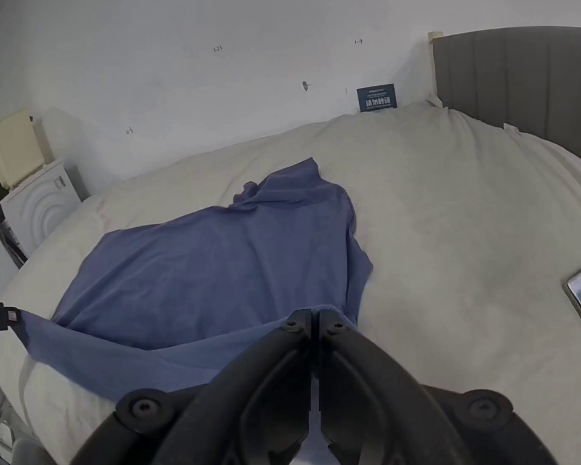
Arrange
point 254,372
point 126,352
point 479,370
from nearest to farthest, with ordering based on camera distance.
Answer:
point 254,372, point 479,370, point 126,352

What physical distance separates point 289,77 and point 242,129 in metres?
0.321

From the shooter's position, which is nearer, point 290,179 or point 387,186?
point 387,186

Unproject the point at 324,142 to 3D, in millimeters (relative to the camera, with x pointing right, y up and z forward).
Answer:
(98, 263, 663)

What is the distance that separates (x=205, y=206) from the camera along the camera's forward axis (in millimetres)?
520

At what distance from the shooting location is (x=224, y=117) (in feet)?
3.284

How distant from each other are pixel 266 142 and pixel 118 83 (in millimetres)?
942

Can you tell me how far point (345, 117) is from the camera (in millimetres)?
897

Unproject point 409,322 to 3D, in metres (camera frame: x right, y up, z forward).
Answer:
(0.112, -0.089, 0.202)

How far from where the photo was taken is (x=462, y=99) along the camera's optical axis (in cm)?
58.9

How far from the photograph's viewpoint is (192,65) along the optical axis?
85.4 centimetres

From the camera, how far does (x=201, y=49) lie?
812 mm

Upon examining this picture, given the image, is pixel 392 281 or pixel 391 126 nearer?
pixel 392 281

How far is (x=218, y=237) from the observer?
39.0 centimetres

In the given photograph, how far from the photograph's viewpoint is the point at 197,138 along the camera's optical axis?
42.01 inches

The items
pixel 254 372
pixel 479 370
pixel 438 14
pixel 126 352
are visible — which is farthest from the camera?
pixel 438 14

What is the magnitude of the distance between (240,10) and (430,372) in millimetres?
1232

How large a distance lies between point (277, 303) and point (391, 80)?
105.1cm

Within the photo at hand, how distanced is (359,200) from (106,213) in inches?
34.41

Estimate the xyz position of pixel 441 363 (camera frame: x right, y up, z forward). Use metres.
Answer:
(0.126, -0.118, 0.160)

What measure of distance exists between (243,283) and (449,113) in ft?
2.634

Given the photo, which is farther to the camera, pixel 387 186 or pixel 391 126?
pixel 391 126

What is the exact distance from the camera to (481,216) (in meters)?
0.258
